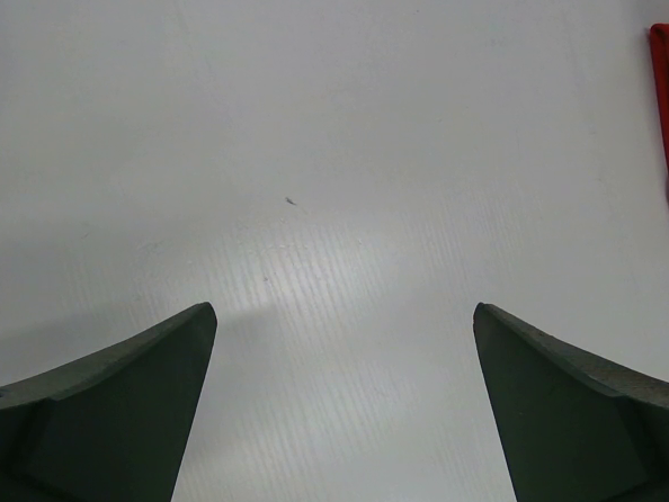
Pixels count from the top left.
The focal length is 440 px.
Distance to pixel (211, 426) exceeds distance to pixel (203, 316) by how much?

0.102 m

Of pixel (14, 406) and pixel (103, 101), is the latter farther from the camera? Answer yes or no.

Yes

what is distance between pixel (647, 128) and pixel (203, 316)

0.469 m

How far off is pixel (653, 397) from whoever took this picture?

0.070 m

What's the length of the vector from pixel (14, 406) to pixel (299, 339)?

0.204 m

